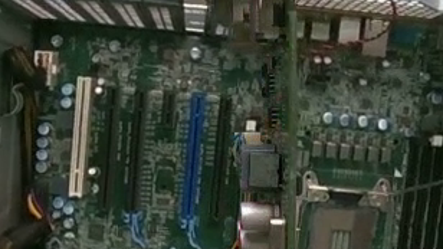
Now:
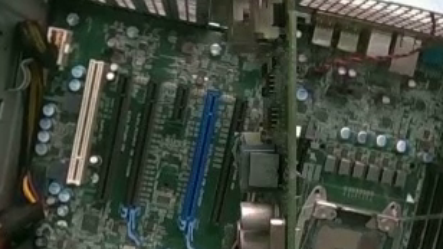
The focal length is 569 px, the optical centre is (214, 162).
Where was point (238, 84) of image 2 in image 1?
[220, 83]
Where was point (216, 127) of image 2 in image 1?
[204, 127]
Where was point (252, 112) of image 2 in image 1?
[237, 109]
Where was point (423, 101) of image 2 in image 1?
[399, 79]
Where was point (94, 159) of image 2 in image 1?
[92, 170]
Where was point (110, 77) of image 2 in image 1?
[98, 91]
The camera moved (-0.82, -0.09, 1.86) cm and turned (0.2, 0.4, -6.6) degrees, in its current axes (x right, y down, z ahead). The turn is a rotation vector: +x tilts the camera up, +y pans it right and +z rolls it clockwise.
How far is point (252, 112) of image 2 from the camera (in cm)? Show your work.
Match in image 1: (237, 109)
Lens distortion: small
With the camera's turn undone = (237, 109) rotated by (-0.2, -0.4, 6.6) degrees = (239, 114)
Disparity in x = 239 − 252 = -13 px
Pixels from centre = 239 − 214 = 25 px
Depth = (focal length × move right − pixels from centre × move ahead) ÷ disparity = (569 × (-0.82) − 25 × 1.86) ÷ (-13) = (-466.58 − 46.5) ÷ (-13) = -513.08 ÷ (-13) = 39.5 cm
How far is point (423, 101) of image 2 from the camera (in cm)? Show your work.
Match in image 1: (399, 79)
Lens distortion: small
With the camera's turn undone = (399, 79) rotated by (-0.2, -0.4, 6.6) degrees = (403, 103)
Disparity in x = 403 − 423 = -20 px
Pixels from centre = 403 − 214 = 189 px
Depth = (focal length × move right − pixels from centre × move ahead) ÷ disparity = (569 × (-0.82) − 189 × 1.86) ÷ (-20) = (-466.58 − 351.54) ÷ (-20) = -818.12 ÷ (-20) = 40.9 cm
